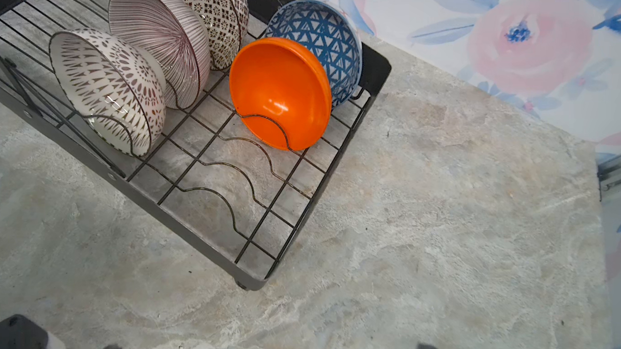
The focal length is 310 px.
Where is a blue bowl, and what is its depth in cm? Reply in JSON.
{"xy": [306, 22], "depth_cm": 31.1}
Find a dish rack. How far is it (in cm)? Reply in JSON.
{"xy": [233, 192], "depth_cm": 32.9}
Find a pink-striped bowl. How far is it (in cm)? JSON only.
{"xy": [152, 20], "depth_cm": 32.7}
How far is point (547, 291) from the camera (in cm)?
35.3
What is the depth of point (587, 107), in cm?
42.7
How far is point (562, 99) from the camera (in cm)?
43.5
